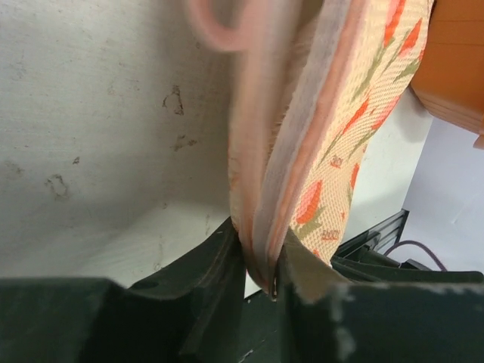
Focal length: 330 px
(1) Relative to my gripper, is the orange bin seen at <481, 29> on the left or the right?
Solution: right
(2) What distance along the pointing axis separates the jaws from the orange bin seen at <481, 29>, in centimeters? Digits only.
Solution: 27.5
